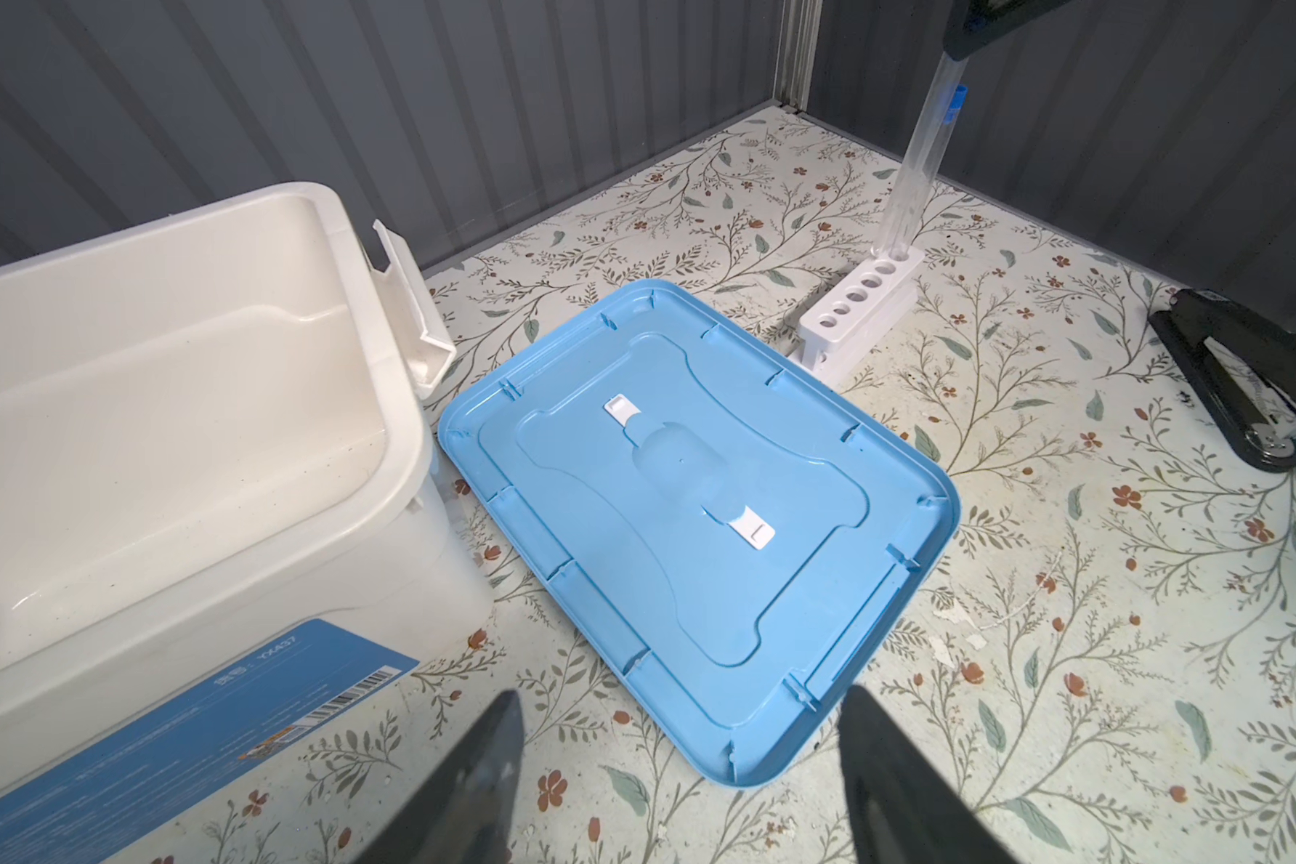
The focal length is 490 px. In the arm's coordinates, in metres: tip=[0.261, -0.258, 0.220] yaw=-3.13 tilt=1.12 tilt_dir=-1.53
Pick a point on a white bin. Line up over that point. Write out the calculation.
White bin: pixel (230, 575)
Where the gripper would land: (693, 796)
Offset right in the image ≈ -0.139 m
Offset up in the image ≈ 0.044 m
Image right, in the arm's axes = (cos(yaw), sin(yaw)) = (cos(-3.13), sin(-3.13)) = (-1.000, -0.012)
Image up, in the arm's axes = (-sin(yaw), cos(yaw)) = (0.012, -1.000)
Move = offset right × image right + offset up × image up = -0.139 × (-1.000, -0.012) + 0.044 × (0.012, -1.000) = (0.140, -0.042) m
Target = tip + move = (0.261, -0.258) + (0.140, -0.042) = (0.401, -0.300) m
Distance to move = √(0.140² + (-0.042)²) = 0.146 m
Lined up to begin with (within 0.02 m)? 0.146 ≥ 0.02, so no
